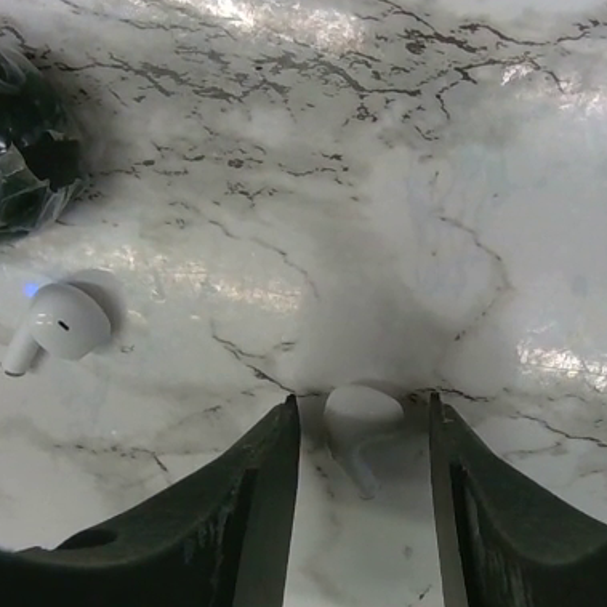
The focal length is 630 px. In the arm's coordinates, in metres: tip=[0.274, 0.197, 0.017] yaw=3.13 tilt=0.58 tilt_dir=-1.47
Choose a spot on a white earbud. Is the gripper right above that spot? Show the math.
White earbud: at (66, 322)
Where the gripper would land: (364, 416)
Error right in the image ≈ -0.064 m
Error up in the image ≈ 0.026 m
Image right, in the arm's axes = (cos(yaw), sin(yaw)) = (cos(3.13), sin(3.13)) = (-1.000, 0.012)
Image up, in the arm's axes = (-sin(yaw), cos(yaw)) = (-0.012, -1.000)
Move = error right · image right + error up · image up = -0.064 · (-1.000, 0.012) + 0.026 · (-0.012, -1.000) = (0.064, -0.027) m
Target = tip + move = (0.274, 0.197) + (0.064, -0.027) = (0.338, 0.170) m
Length of the move = √(0.064² + (-0.027)²) = 0.069 m
Lined up (within 0.02 m)? 0.069 ≥ 0.02, so no
